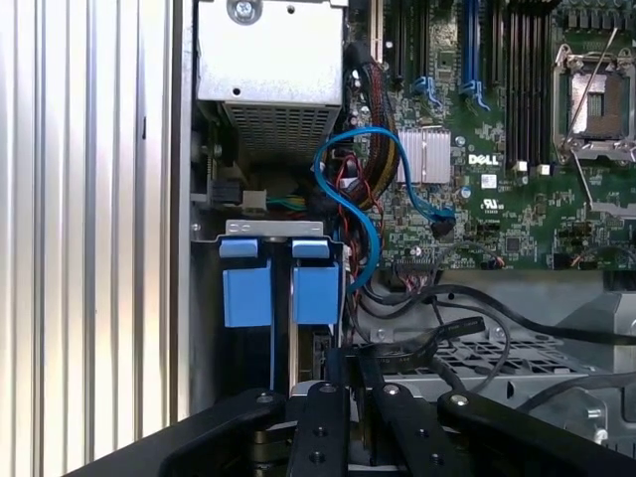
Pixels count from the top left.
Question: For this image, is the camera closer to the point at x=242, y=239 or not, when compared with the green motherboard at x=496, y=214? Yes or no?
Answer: yes

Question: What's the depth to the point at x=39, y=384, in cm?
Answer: about 30.5 cm

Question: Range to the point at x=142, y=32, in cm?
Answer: about 31.6 cm

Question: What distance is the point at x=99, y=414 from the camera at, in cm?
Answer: about 31.0 cm

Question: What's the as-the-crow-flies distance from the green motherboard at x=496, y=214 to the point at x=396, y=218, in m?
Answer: about 0.088 m

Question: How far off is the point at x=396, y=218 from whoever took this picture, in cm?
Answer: about 32.3 cm

